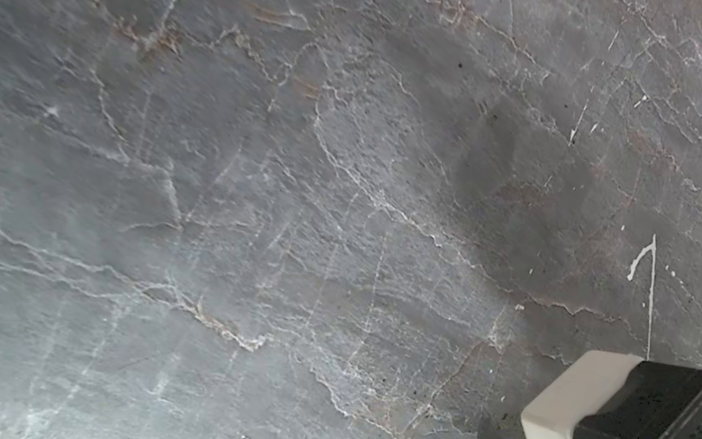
is the spot at pixel (583, 116) nearer to camera compared to the spot at pixel (296, 11)
Return a boolean. false
How far is the spot at pixel (304, 301) from me, looking through this camera? ~0.187 m
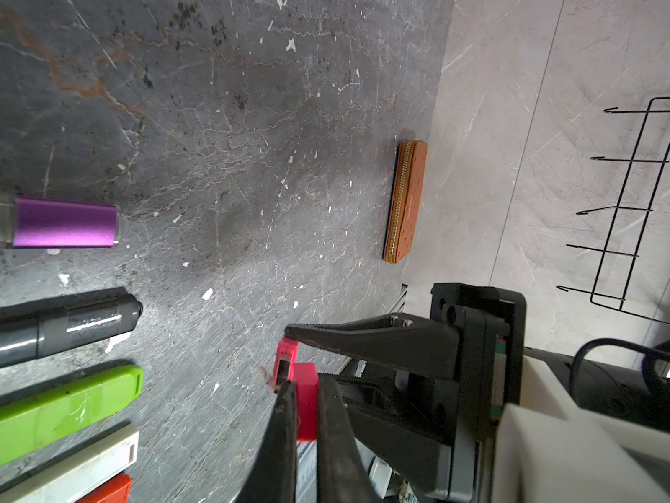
is the spot at pixel (8, 37) nearer to camera compared to the spot at pixel (456, 150)
Return a boolean. true
How far is the spot at pixel (243, 170) from me, looking through this camera? ~0.177 m
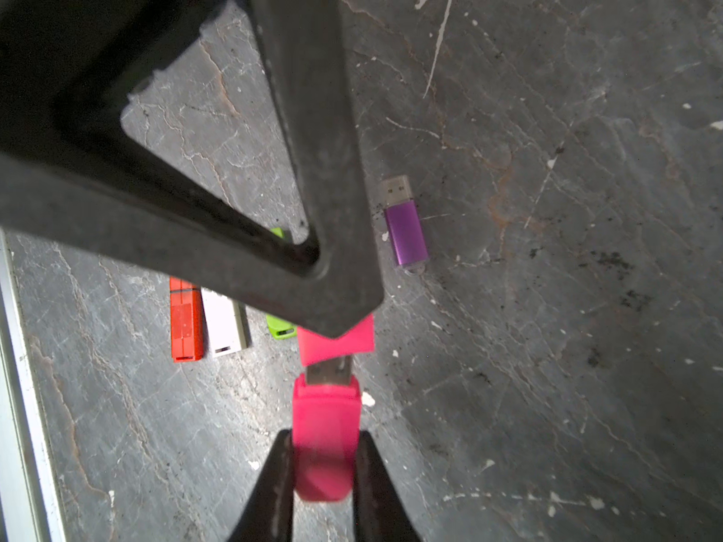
is the spot at pixel (675, 244) nearer to camera compared to the spot at pixel (306, 462)
Return a boolean. false
How far is the spot at pixel (285, 403) from me, looking through this camera? ~0.167 m
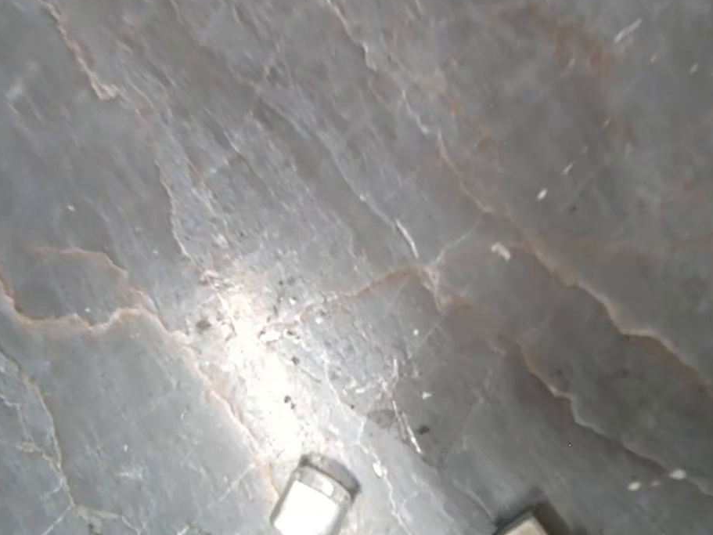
How far is the spot at pixel (571, 111) from me, looking through this camera? ~0.111 m
